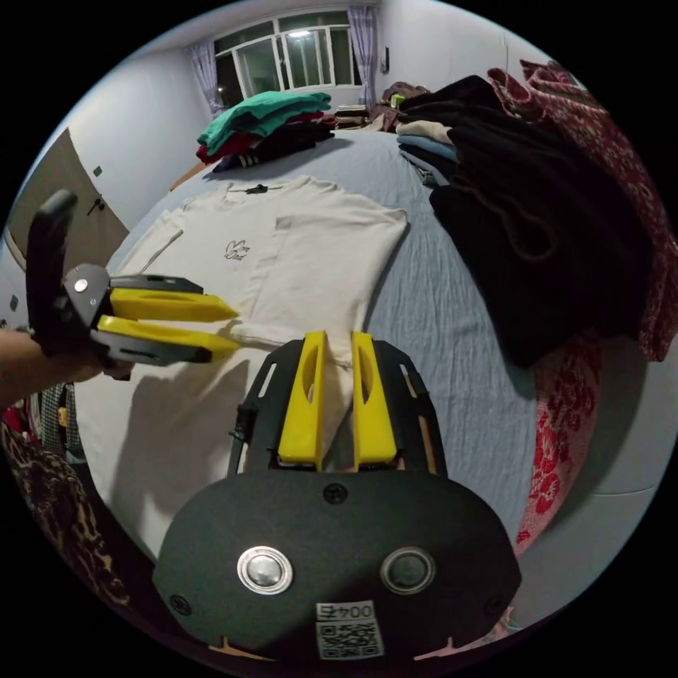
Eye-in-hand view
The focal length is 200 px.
The spot at pixel column 307, row 284 sits 21.2cm from the camera.
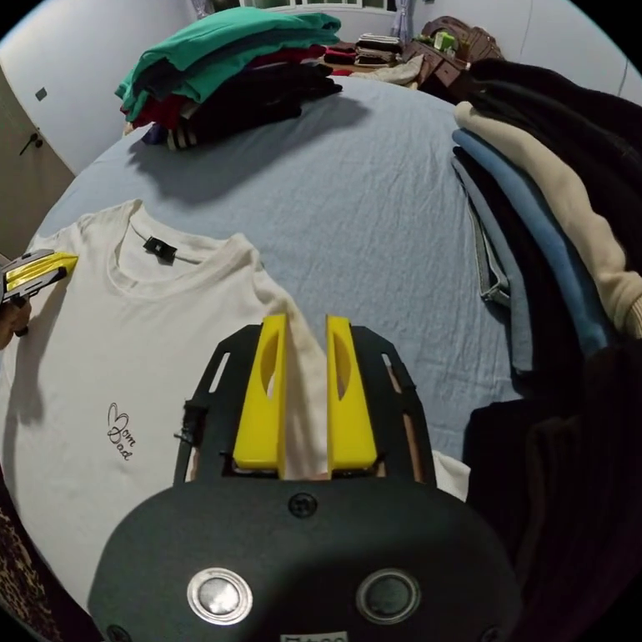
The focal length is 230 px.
The spot at pixel column 317, row 383 sits 17.1cm from the camera.
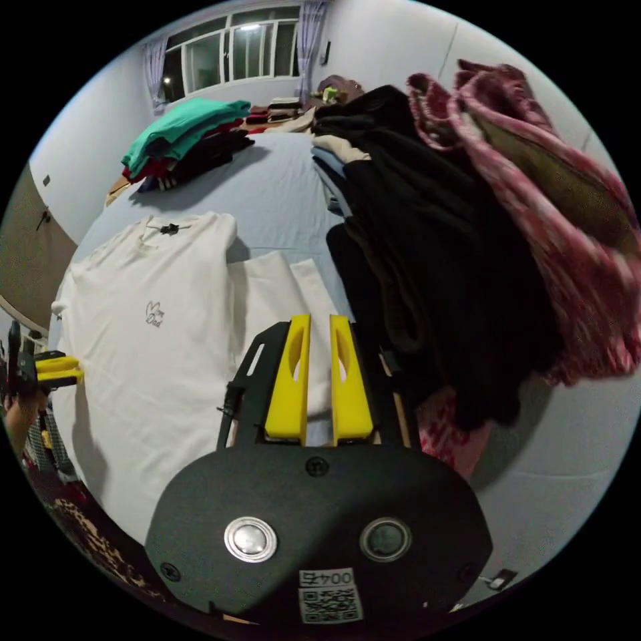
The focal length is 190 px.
The spot at pixel column 239, row 313 sits 24.6cm from the camera.
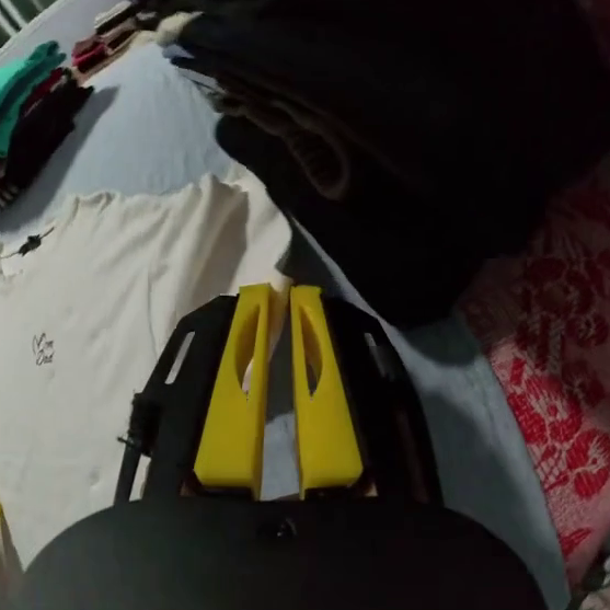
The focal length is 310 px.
The spot at pixel column 62, row 302 sits 28.8cm from the camera.
